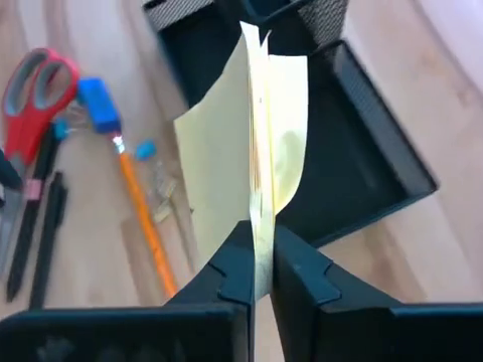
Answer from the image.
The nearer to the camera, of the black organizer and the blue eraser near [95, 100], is the black organizer.
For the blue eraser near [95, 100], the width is 2.0 centimetres.
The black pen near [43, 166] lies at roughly 26.5 centimetres from the camera.
